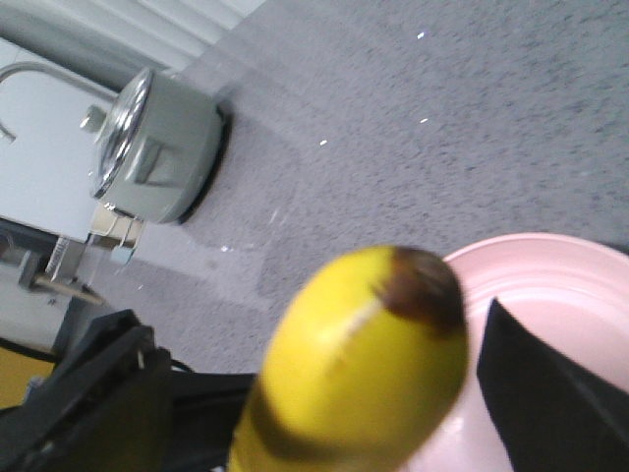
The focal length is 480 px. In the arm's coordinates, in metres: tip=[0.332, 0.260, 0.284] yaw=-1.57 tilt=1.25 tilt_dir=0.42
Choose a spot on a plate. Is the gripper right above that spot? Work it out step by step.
Plate: at (562, 284)
Where the gripper would land: (323, 357)
Offset right in the picture ≈ -0.003 m
Offset up in the picture ≈ 0.082 m
Picture right, in the arm's axes = (cos(yaw), sin(yaw)) = (cos(-1.57), sin(-1.57)) = (0.001, -1.000)
Picture up, in the arm's axes = (-sin(yaw), cos(yaw)) = (1.000, 0.001)
Move = offset right × picture right + offset up × picture up = -0.003 × (0.001, -1.000) + 0.082 × (1.000, 0.001) = (0.082, 0.003) m
New position = tip + move = (0.332, 0.260) + (0.082, 0.003) = (0.414, 0.263) m
Length of the move = √(0.082² + 0.003²) = 0.082 m
Lined up (within 0.02 m)? 0.082 ≥ 0.02, so no
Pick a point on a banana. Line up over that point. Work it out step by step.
Banana: at (361, 376)
Where the gripper would land: (323, 357)
Offset right in the picture ≈ 0.020 m
Offset up in the picture ≈ -0.013 m
Picture right, in the arm's axes = (cos(yaw), sin(yaw)) = (cos(-1.57), sin(-1.57)) = (0.001, -1.000)
Picture up, in the arm's axes = (-sin(yaw), cos(yaw)) = (1.000, 0.001)
Move = offset right × picture right + offset up × picture up = 0.020 × (0.001, -1.000) + (-0.013) × (1.000, 0.001) = (-0.013, -0.020) m
New position = tip + move = (0.332, 0.260) + (-0.013, -0.020) = (0.319, 0.240) m
Length of the move = √((-0.013)² + (-0.020)²) = 0.024 m
Lined up already (within 0.02 m)? 0.024 ≥ 0.02, so no
